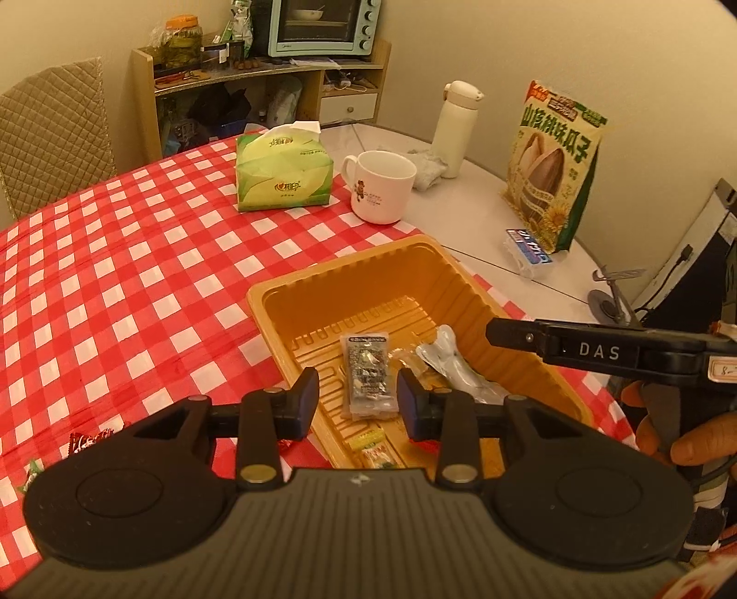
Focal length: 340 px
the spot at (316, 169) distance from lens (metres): 0.445
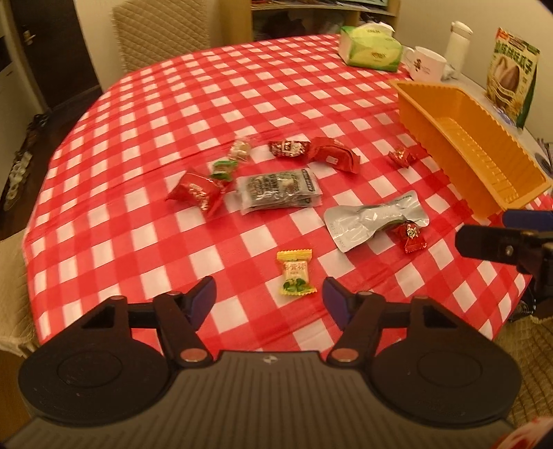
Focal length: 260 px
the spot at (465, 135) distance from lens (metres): 0.371
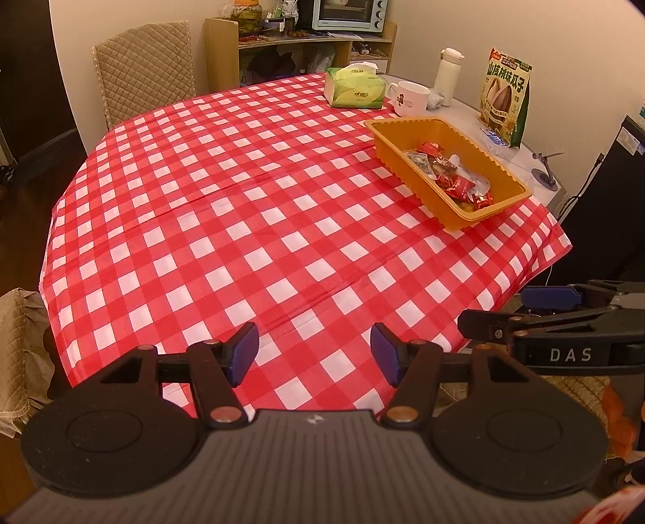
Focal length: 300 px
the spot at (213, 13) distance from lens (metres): 1.041
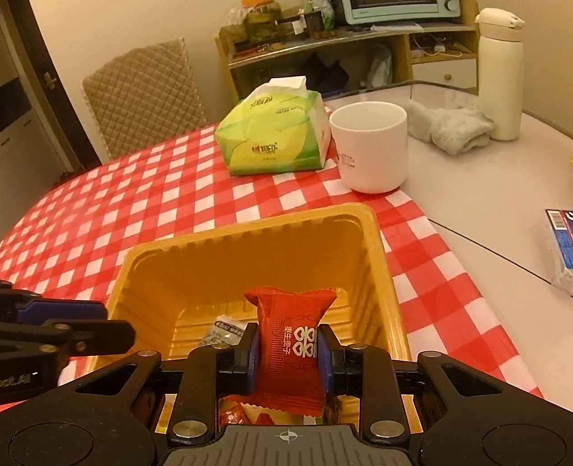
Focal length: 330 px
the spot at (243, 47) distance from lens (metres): 1.047
